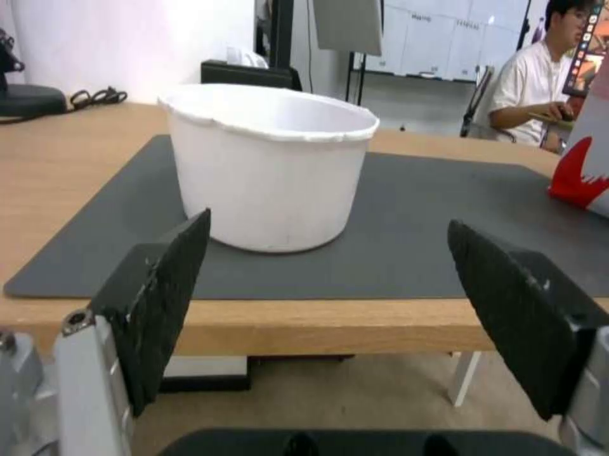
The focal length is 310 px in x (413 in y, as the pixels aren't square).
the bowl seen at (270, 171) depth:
26.8 centimeters
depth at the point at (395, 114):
318.5 centimeters
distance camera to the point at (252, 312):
25.5 centimeters
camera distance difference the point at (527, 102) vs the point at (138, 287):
180.3 centimeters
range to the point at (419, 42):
283.0 centimeters
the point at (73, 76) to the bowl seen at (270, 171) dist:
76.8 centimeters
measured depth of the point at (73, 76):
75.6 centimeters
